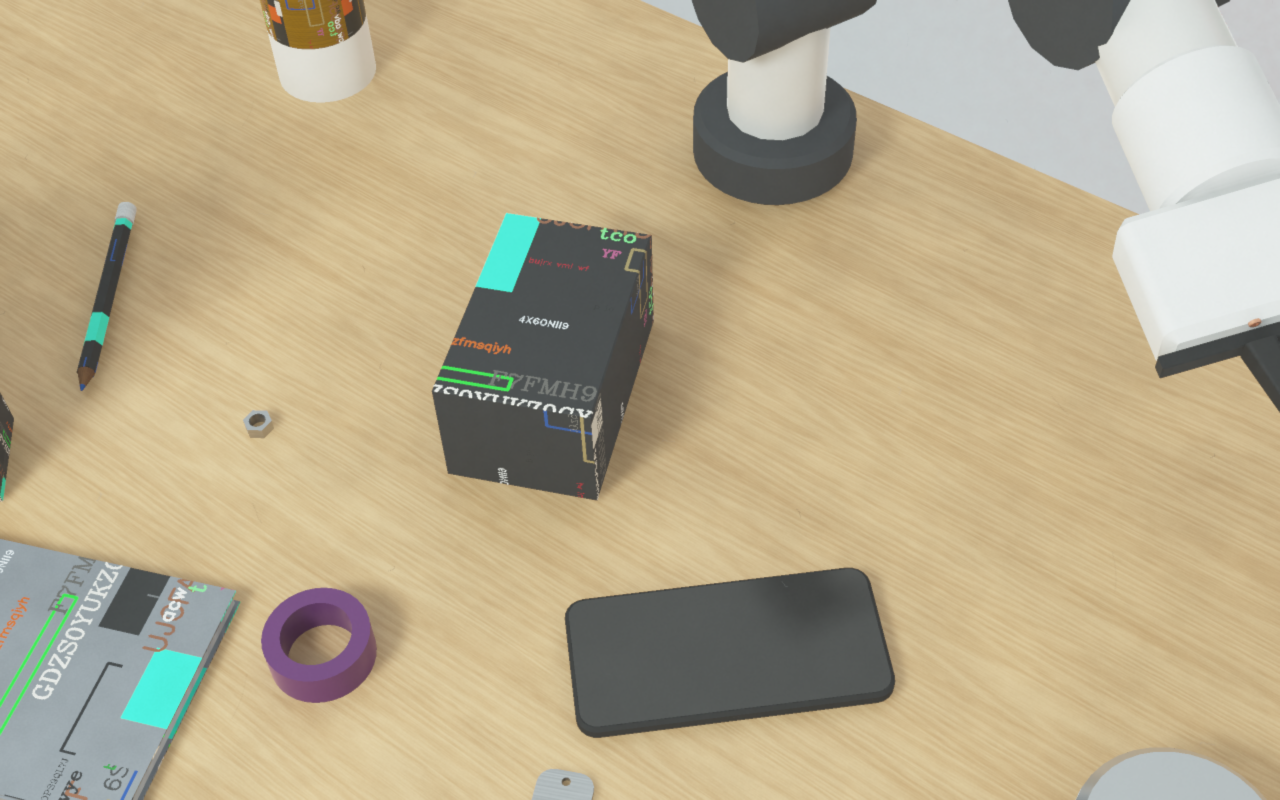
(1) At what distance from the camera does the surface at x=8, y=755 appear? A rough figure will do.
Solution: about 27 inches
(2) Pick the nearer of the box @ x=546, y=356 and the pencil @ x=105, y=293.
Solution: the box
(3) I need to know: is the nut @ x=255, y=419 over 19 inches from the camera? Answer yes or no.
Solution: yes
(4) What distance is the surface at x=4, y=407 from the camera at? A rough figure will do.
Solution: about 31 inches
